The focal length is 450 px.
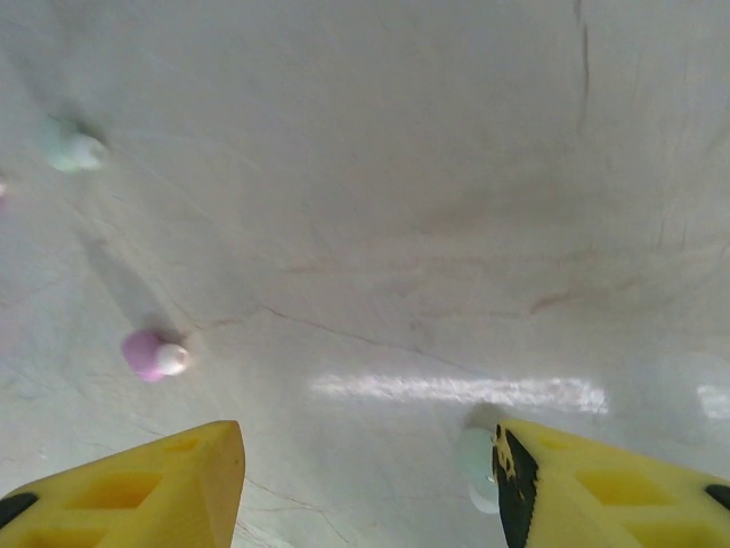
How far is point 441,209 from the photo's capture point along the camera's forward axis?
4.90 inches

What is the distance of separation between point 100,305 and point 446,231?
0.530 feet

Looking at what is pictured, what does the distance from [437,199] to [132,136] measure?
11.7cm

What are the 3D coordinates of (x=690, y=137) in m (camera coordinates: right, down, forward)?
(0.073, -0.030, 0.097)

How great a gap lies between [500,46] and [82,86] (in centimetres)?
15.3

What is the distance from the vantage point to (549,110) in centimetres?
10.7

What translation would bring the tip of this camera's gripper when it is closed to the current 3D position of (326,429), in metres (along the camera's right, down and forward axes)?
(-0.014, 0.021, 0.071)

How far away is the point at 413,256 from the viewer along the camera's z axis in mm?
132

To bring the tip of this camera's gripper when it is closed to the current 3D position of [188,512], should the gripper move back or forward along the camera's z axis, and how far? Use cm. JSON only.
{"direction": "back", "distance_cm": 2.7}

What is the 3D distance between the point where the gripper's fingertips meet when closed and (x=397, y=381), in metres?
0.054

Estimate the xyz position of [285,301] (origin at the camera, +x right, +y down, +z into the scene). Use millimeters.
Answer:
(-26, 9, 156)

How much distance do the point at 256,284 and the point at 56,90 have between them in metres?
0.114

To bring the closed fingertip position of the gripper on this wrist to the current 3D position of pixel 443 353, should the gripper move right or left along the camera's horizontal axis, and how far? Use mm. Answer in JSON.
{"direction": "right", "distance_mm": 24}

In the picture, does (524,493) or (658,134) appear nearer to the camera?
(524,493)

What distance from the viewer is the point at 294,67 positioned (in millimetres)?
131

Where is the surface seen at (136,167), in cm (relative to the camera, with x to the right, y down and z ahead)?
(-8.4, -4.1, 16.8)

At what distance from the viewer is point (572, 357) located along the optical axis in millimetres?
121

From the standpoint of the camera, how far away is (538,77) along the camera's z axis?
0.348 feet

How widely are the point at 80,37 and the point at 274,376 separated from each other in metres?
0.143

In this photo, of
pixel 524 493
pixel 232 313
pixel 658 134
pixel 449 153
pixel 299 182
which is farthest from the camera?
pixel 232 313

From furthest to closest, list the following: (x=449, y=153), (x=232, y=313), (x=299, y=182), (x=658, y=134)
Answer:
(x=232, y=313), (x=299, y=182), (x=449, y=153), (x=658, y=134)

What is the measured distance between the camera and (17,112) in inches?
7.41

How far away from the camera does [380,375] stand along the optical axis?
0.148 meters

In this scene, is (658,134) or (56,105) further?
(56,105)

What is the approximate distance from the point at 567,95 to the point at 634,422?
0.283ft

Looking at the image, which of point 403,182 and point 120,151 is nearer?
point 403,182

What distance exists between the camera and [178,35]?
0.145 metres
